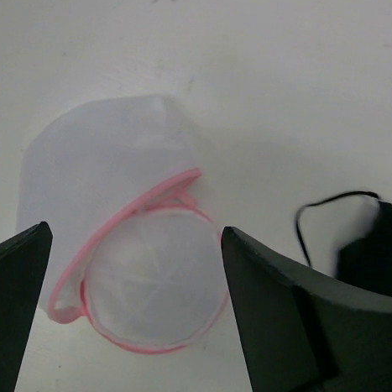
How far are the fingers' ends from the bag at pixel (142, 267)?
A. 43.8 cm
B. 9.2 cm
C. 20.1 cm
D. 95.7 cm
C
